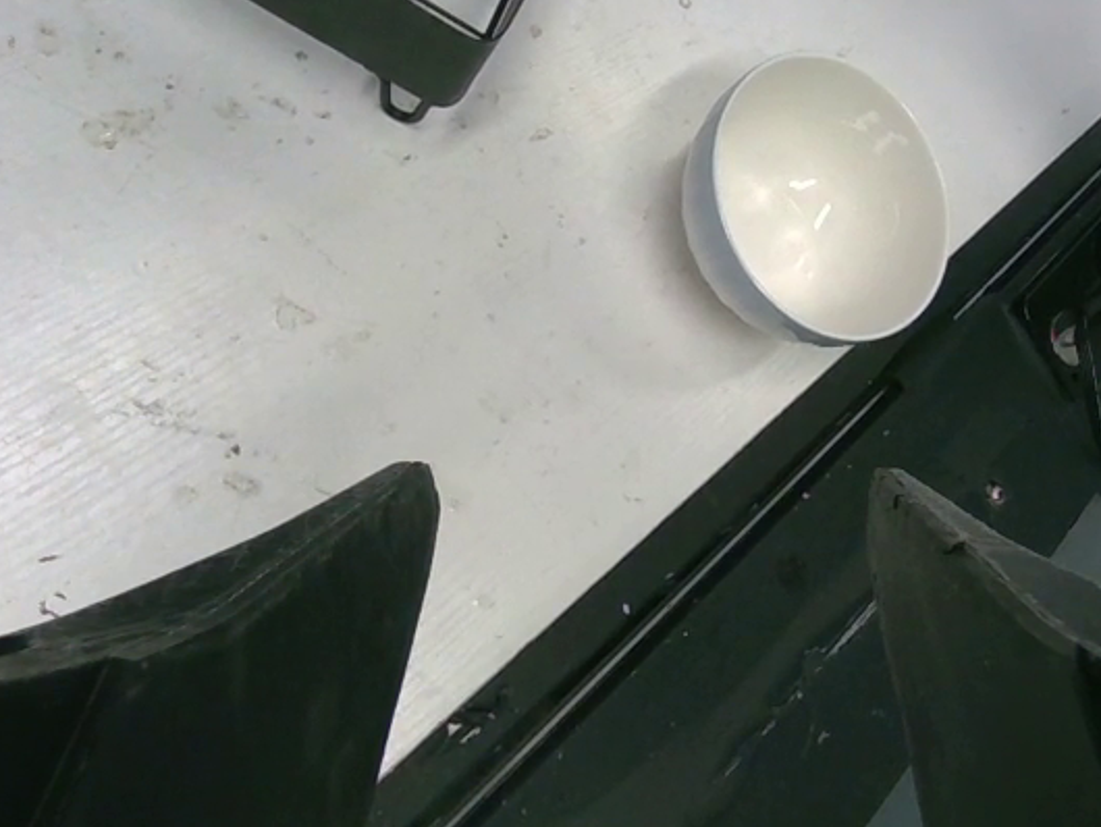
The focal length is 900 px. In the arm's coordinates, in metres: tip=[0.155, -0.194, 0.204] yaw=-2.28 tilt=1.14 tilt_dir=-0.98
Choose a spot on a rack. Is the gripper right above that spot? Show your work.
Rack: at (408, 36)
Where the gripper would land: (388, 514)
Error right in the image ≈ -0.018 m (as if seen from straight overhead; perspective puts the point's pixel right of the landing spot)
Error up in the image ≈ 0.145 m
Image right, in the arm's axes = (cos(yaw), sin(yaw)) = (cos(-2.28), sin(-2.28)) = (-0.651, -0.759)
Image up, in the arm's axes = (-sin(yaw), cos(yaw)) = (0.759, -0.651)
Move = error right × image right + error up × image up = -0.018 × (-0.651, -0.759) + 0.145 × (0.759, -0.651) = (0.122, -0.081) m
Target = tip + move = (0.155, -0.194) + (0.122, -0.081) = (0.277, -0.275) m
Distance to move = √(0.122² + (-0.081)²) = 0.146 m
Lined up (within 0.02 m)? 0.146 ≥ 0.02, so no
